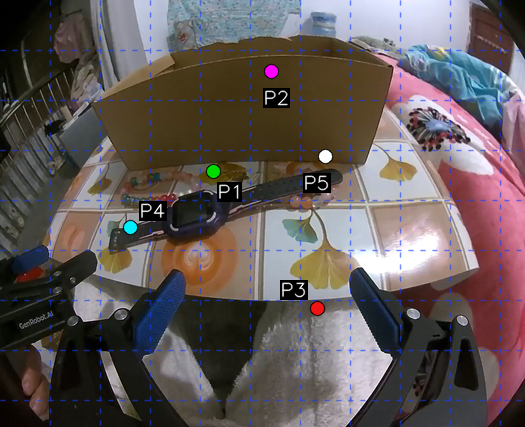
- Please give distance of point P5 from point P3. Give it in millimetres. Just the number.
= 145
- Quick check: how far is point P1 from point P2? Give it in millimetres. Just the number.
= 120
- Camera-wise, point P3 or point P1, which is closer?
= point P3
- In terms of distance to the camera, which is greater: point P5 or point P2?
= point P5
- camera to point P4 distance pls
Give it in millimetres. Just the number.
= 162
